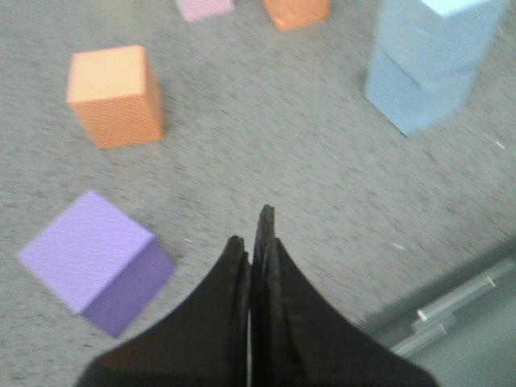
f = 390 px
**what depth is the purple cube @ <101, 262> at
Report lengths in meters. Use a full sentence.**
The z-distance from the camera to the purple cube @ <101, 262> is 0.237 meters.

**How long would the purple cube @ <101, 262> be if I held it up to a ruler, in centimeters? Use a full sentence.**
End to end, the purple cube @ <101, 262> spans about 8.2 centimeters.

